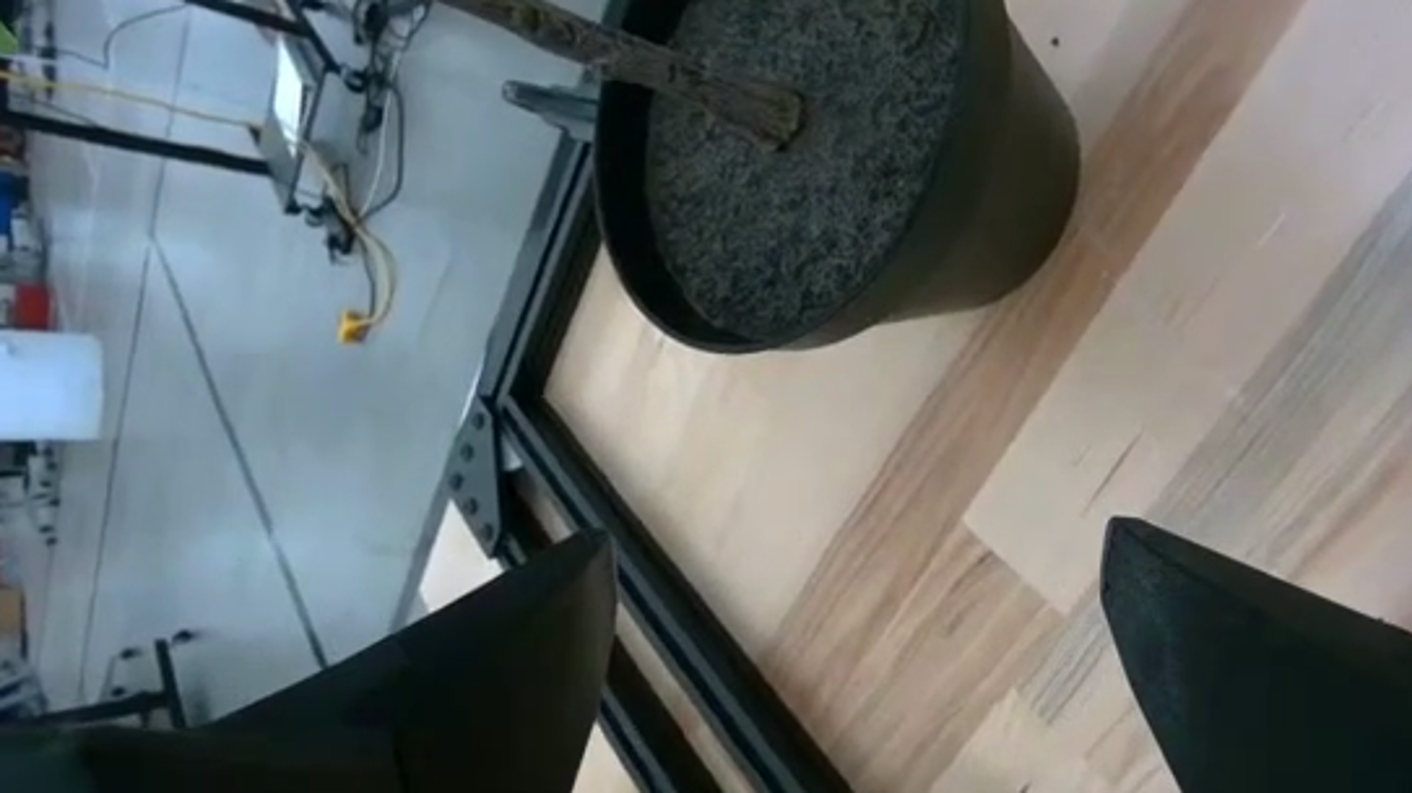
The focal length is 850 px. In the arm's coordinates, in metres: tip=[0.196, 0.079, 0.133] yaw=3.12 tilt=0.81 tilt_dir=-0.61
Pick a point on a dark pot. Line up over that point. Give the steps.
Dark pot: at (994, 206)
Where the gripper would land: (1193, 512)
Gap right in the picture ≈ -0.025 m
Gap up in the picture ≈ 0.074 m
Picture right, in the arm's axes = (cos(yaw), sin(yaw)) = (cos(3.12), sin(3.12)) = (-1.000, 0.022)
Picture up, in the arm's axes = (-sin(yaw), cos(yaw)) = (-0.022, -1.000)
Move = gap right × picture right + gap up × picture up = -0.025 × (-1.000, 0.022) + 0.074 × (-0.022, -1.000) = (0.023, -0.075) m
Goal = tip + move = (0.196, 0.079) + (0.023, -0.075) = (0.219, 0.004) m
Length of the move = √(0.023² + (-0.075)²) = 0.078 m
Already lined up (within 0.02 m)? 0.078 ≥ 0.02, so no
